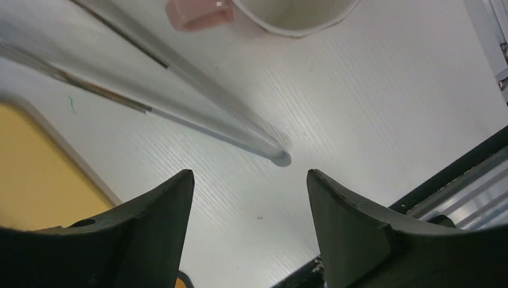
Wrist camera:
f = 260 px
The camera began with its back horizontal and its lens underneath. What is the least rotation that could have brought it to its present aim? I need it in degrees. 17 degrees.
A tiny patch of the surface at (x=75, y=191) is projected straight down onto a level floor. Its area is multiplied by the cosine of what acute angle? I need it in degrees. 0 degrees.
